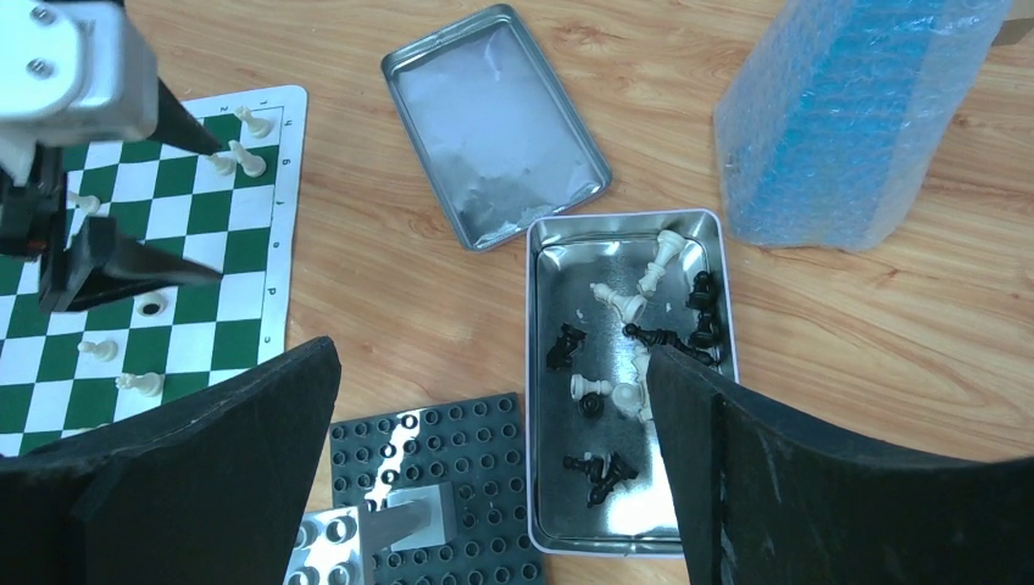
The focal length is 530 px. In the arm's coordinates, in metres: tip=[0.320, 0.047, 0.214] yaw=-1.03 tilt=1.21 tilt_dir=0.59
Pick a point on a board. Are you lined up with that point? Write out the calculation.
Board: pixel (217, 218)
Going straight down, the gripper lands at: (541, 415)
Error right in the picture: about -0.259 m
Error up in the picture: about 0.157 m
Picture right, in the arm's axes = (cos(yaw), sin(yaw)) = (cos(-1.03), sin(-1.03)) = (0.515, -0.857)
Picture up, in the arm's axes = (-sin(yaw), cos(yaw)) = (0.857, 0.515)
Move = error right * picture right + error up * picture up = -0.259 * (0.515, -0.857) + 0.157 * (0.857, 0.515) = (0.001, 0.303) m
New position = tip + move = (0.320, 0.047) + (0.001, 0.303) = (0.321, 0.350) m
Length of the move = sqrt(0.001^2 + 0.303^2) = 0.303 m
Lined up (within 0.02 m)? 0.303 >= 0.02, so no
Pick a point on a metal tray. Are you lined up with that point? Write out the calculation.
Metal tray: pixel (511, 157)
Going straight down, the gripper lands at: (541, 415)
Error right in the picture: about -0.020 m
Error up in the picture: about 0.190 m
Picture right, in the arm's axes = (cos(yaw), sin(yaw)) = (cos(-1.03), sin(-1.03)) = (0.515, -0.857)
Picture up, in the arm's axes = (-sin(yaw), cos(yaw)) = (0.857, 0.515)
Move = error right * picture right + error up * picture up = -0.020 * (0.515, -0.857) + 0.190 * (0.857, 0.515) = (0.153, 0.115) m
New position = tip + move = (0.320, 0.047) + (0.153, 0.115) = (0.473, 0.162) m
Length of the move = sqrt(0.153^2 + 0.115^2) = 0.191 m
Lined up (within 0.02 m)? 0.191 >= 0.02, so no
